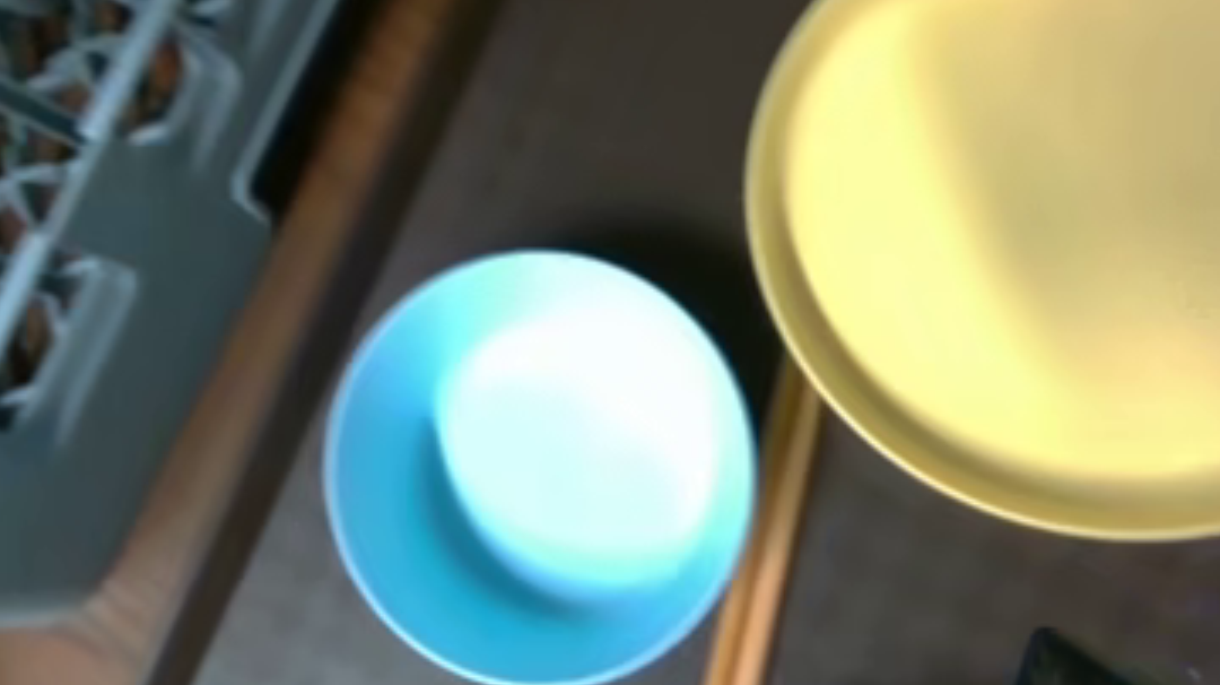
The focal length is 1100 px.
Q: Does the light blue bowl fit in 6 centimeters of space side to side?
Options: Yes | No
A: No
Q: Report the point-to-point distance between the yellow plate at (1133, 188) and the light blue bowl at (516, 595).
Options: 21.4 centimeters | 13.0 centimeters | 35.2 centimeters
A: 21.4 centimeters
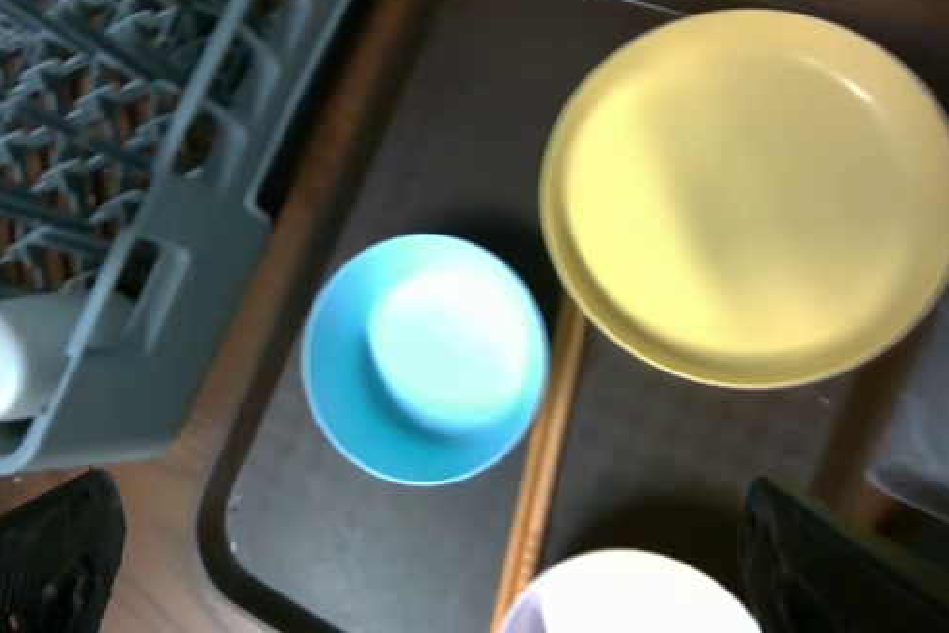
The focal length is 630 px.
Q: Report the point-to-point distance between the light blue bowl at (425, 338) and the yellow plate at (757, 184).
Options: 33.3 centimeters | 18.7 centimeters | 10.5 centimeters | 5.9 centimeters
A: 18.7 centimeters
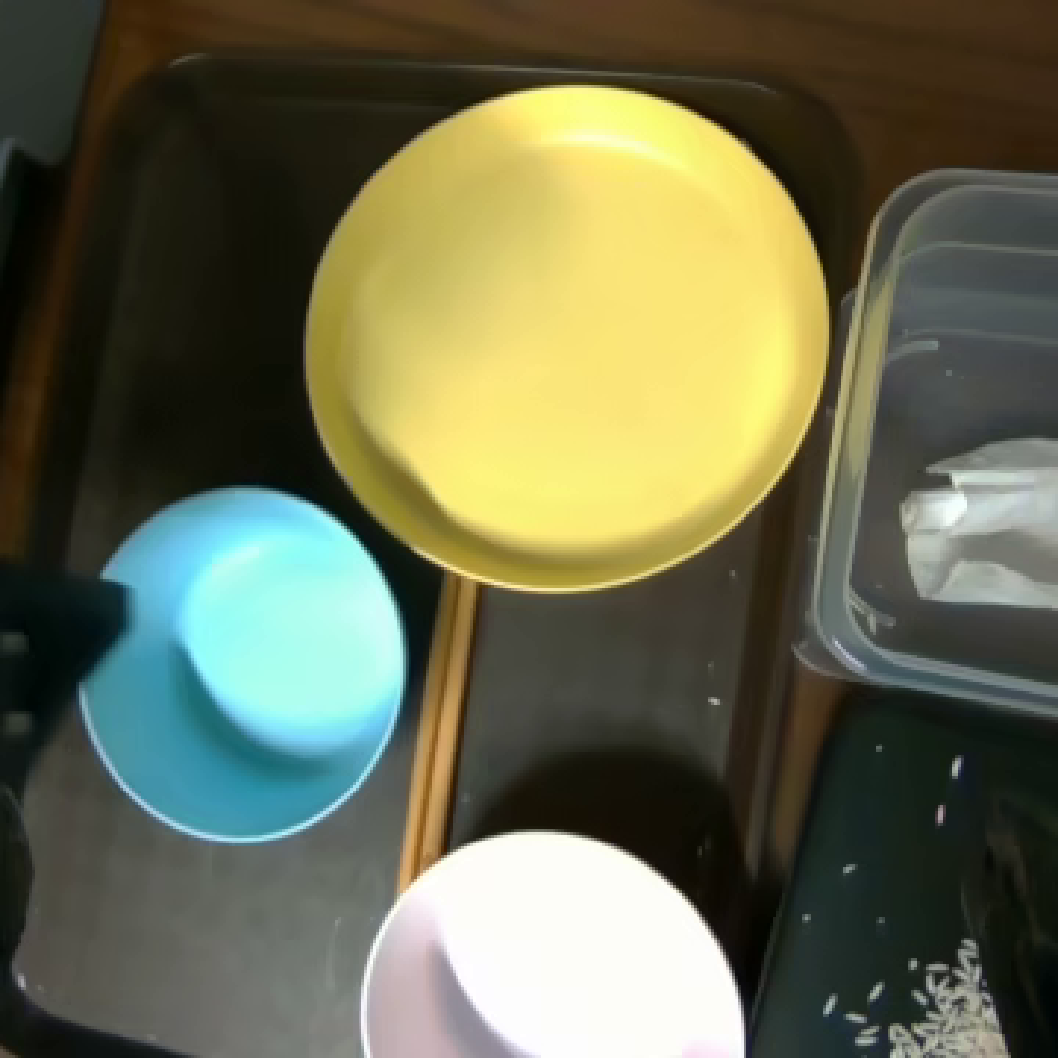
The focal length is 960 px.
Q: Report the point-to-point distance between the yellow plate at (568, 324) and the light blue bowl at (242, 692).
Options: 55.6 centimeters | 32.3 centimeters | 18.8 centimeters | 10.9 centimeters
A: 18.8 centimeters
